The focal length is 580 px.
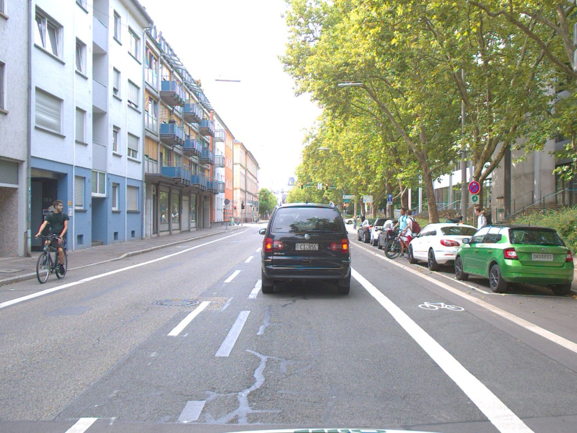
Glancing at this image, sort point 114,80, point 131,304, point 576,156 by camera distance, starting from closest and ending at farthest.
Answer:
point 131,304, point 576,156, point 114,80

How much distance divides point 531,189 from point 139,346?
1583 inches

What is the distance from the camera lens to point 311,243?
10.5 m

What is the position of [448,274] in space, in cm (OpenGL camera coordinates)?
(451, -156, -1631)

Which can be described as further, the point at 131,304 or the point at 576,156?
the point at 576,156

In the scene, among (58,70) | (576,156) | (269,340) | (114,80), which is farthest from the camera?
(114,80)

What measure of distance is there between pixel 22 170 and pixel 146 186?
674 inches

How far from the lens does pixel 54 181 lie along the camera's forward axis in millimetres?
23753

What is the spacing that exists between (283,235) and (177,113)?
37.3m

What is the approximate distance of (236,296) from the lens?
10.9m

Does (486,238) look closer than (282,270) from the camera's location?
No

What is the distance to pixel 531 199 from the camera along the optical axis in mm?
41852

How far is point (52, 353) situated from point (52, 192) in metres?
18.7

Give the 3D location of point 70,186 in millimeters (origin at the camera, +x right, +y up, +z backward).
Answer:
(-8863, 1165, -24039)

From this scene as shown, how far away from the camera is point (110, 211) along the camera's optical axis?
2921 centimetres

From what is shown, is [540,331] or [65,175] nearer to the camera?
[540,331]

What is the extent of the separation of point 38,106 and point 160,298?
1375 cm

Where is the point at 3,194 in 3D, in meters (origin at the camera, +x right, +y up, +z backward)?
(-9.63, 0.72, -20.06)

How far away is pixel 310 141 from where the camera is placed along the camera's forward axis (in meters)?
77.4

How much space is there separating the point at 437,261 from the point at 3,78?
48.0ft

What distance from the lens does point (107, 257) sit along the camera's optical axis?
73.9ft

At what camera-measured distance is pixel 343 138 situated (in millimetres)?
57890

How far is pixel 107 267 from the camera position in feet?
60.6
